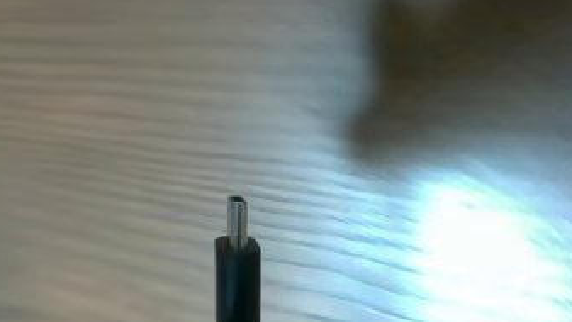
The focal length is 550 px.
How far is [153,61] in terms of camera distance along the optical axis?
5.21 inches

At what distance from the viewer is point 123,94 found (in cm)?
14.0

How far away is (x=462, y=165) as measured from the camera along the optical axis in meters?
0.115

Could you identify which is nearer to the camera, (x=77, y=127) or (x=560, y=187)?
(x=560, y=187)

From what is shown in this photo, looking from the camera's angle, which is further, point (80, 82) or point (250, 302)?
point (80, 82)

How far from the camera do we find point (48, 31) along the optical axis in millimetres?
141

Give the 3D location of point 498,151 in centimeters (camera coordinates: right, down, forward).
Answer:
(4.0, -0.2, 11.1)

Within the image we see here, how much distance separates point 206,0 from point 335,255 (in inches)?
2.62

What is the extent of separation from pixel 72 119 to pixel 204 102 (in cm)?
4.5

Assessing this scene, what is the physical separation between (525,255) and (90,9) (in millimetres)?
113

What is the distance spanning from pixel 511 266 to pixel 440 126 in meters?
0.034

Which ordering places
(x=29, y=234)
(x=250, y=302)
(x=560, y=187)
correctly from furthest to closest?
1. (x=29, y=234)
2. (x=560, y=187)
3. (x=250, y=302)

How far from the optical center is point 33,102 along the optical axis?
0.154 m

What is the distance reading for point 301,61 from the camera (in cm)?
11.9

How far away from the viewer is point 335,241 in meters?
0.134

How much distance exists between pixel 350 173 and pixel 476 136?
27 mm

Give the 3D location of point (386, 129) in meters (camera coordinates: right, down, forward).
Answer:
(0.020, -0.006, 0.118)

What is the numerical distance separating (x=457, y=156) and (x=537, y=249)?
0.025 metres

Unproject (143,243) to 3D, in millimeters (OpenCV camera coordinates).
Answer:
(-43, 25, 161)

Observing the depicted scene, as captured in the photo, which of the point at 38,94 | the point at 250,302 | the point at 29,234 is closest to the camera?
the point at 250,302

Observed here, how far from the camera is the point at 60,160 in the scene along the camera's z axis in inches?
6.29

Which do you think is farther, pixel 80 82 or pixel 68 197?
pixel 68 197

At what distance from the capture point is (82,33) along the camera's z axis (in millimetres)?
137
